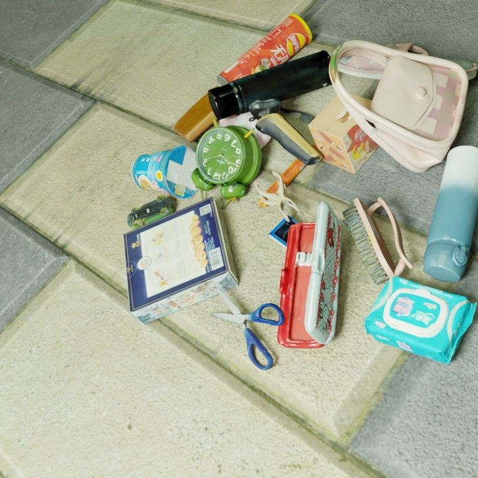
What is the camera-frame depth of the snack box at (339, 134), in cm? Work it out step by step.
Opposite edges: (317, 114), (361, 167)
Actual size across the line of sight ≈ 11.8 cm
Size in pixels = √((361 - 317)² + (167 - 114)²) = 69 px
Focal length ≈ 610 px
Depth = focal length · actual size / size in pixels = 610 · 11.8 / 69 = 104.3 cm
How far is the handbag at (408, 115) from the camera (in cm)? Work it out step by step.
Opposite edges: (329, 72), (466, 102)
Actual size across the line of sight ≈ 22.8 cm
Size in pixels = √((466 - 329)² + (102 - 72)²) = 140 px
Depth = focal length · actual size / size in pixels = 610 · 22.8 / 140 = 99.3 cm
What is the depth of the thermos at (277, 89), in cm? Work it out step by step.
Opposite edges: (210, 107), (328, 67)
Actual size across the line of sight ≈ 24.1 cm
Size in pixels = √((328 - 210)² + (107 - 67)²) = 125 px
Depth = focal length · actual size / size in pixels = 610 · 24.1 / 125 = 117.6 cm
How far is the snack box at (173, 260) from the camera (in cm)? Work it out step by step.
Opposite edges: (126, 280), (227, 239)
Actual size across the line of sight ≈ 18.7 cm
Size in pixels = √((227 - 126)² + (280 - 239)²) = 109 px
Depth = focal length · actual size / size in pixels = 610 · 18.7 / 109 = 104.7 cm
